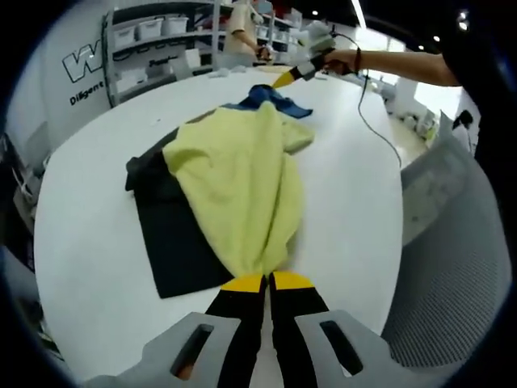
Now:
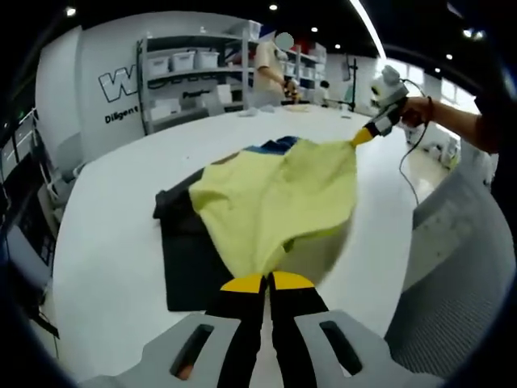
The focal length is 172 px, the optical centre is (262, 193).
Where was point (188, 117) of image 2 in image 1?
[155, 84]
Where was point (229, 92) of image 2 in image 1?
[197, 56]
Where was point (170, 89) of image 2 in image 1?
[135, 59]
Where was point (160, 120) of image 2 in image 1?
[126, 92]
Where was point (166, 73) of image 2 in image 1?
[131, 43]
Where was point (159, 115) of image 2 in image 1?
[125, 87]
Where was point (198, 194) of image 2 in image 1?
[173, 154]
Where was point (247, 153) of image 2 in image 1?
[225, 110]
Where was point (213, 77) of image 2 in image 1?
[181, 42]
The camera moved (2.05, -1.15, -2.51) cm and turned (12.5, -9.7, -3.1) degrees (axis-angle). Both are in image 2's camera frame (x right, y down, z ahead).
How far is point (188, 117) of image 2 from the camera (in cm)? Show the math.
In image 1: (155, 84)
Lens distortion: too large to triangulate
Estimated depth ≈ 229.4 cm
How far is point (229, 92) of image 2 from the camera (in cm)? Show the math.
In image 1: (197, 56)
Lens distortion: too large to triangulate
Estimated depth ≈ 225.2 cm
